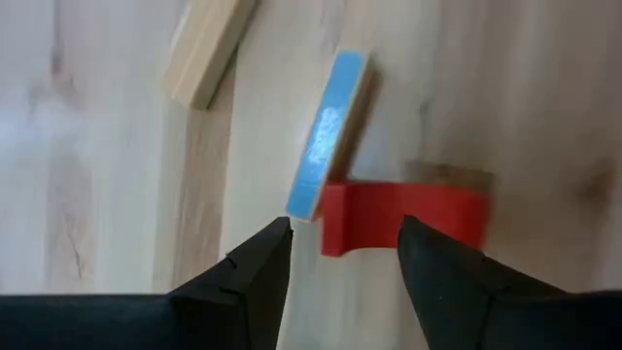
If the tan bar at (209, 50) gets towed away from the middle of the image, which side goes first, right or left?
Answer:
left
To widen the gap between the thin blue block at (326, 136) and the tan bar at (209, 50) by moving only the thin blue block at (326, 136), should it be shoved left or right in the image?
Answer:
right
